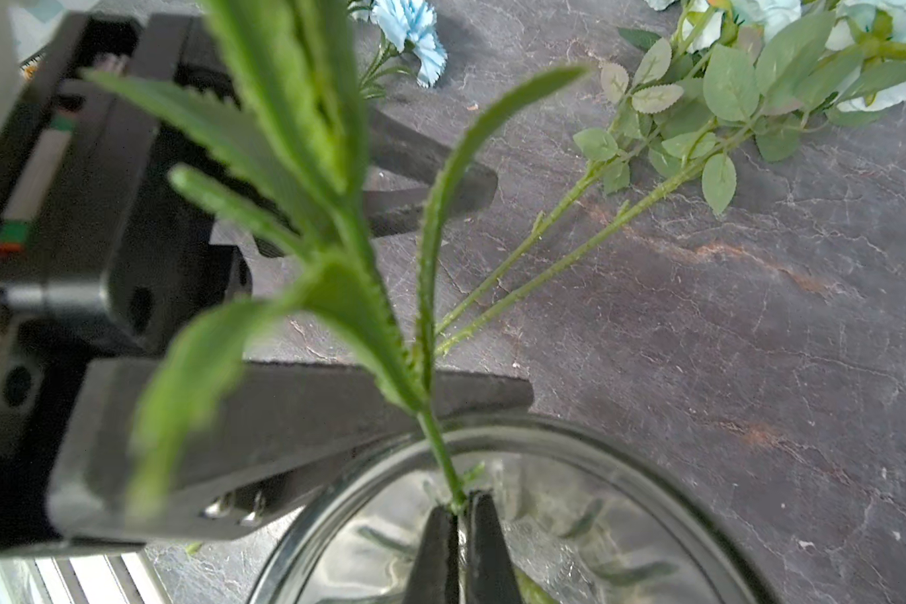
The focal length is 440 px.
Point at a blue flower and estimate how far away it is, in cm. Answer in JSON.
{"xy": [404, 16], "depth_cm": 33.2}
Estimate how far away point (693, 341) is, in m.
0.29
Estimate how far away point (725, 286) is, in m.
0.30
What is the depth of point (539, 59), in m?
0.37
